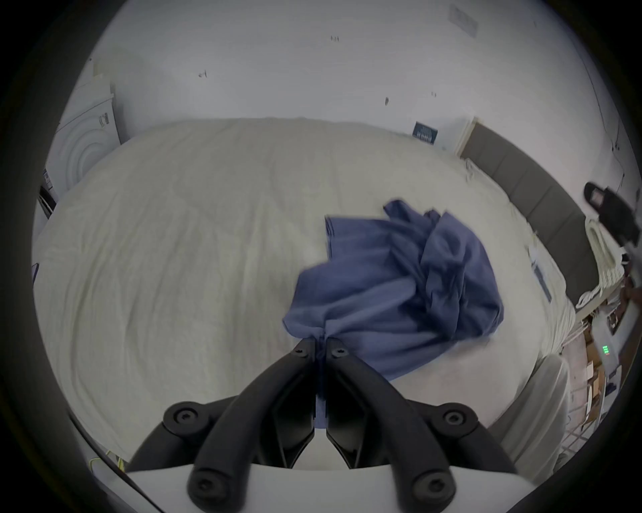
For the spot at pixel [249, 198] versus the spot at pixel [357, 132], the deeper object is the spot at pixel [357, 132].
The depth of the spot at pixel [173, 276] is 196 mm.
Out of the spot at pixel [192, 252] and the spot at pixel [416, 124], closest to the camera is the spot at pixel [192, 252].
